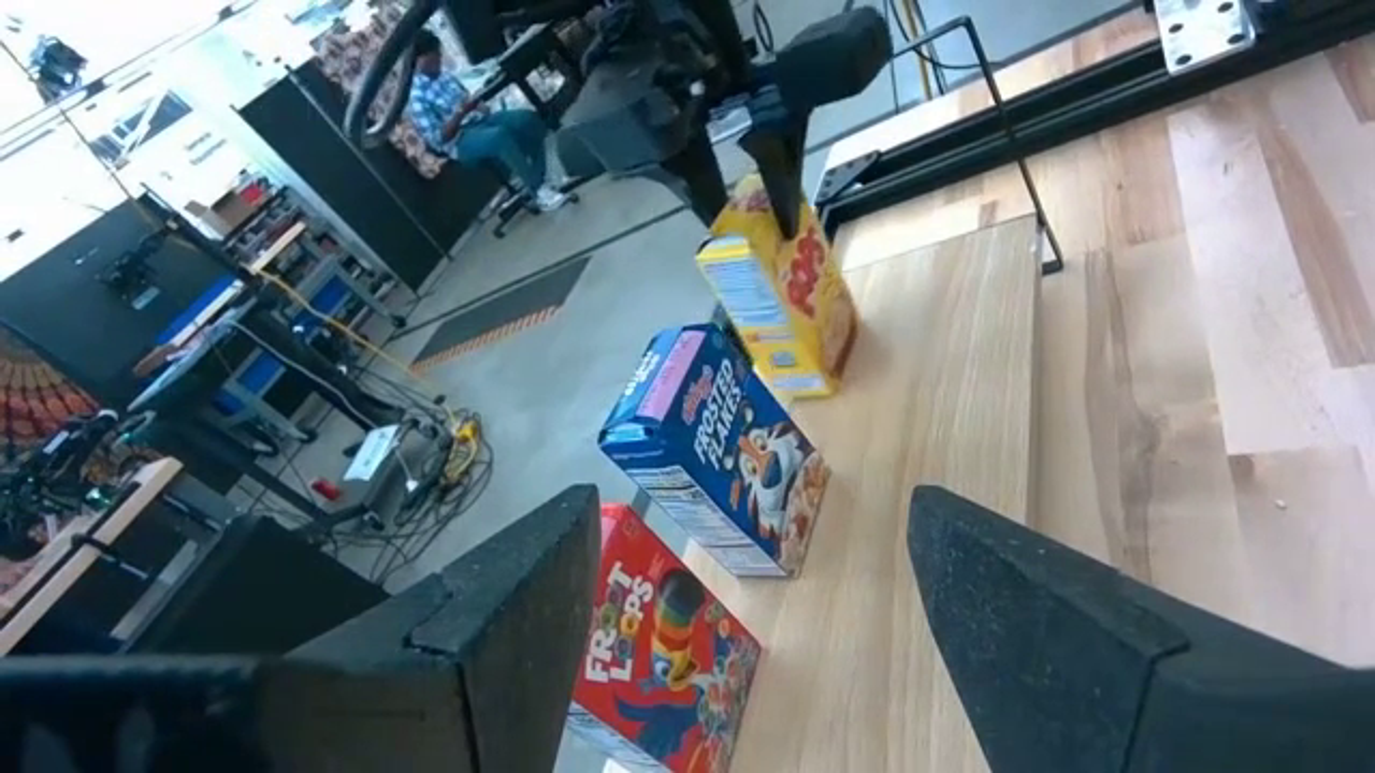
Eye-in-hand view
What distance is there between the red box near <660, 690> and the blue box near <703, 441>? 0.107 m
narrower than 0.03 m, the blue box near <703, 441>? Return a boolean. False
Could you tell me how long the yellow box near <776, 278> is in the real world? 0.132 m
Distance of the blue box near <703, 441> from the lens? 0.319 m
From where the camera stands, is the red box near <660, 690> or the yellow box near <776, 278> closer? The red box
